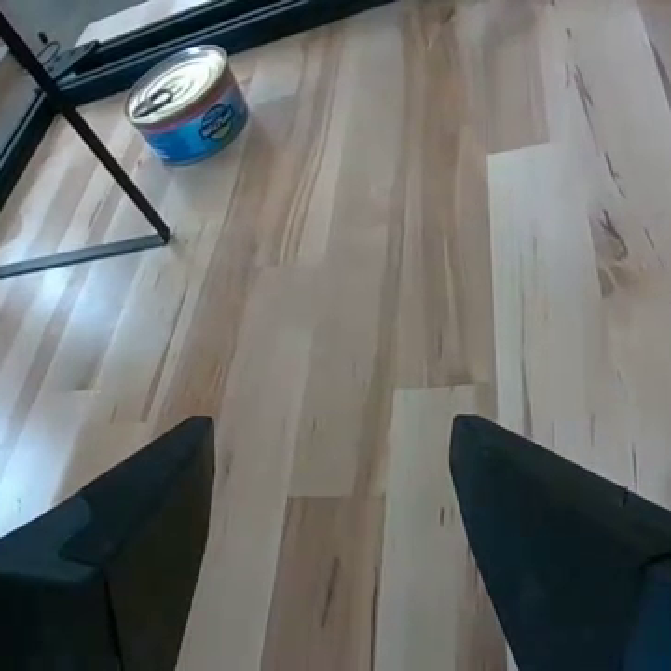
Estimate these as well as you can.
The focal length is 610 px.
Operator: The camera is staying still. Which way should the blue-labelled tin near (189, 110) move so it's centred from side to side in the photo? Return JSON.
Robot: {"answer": "right"}
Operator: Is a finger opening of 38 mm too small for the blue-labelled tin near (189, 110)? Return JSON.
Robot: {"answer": true}
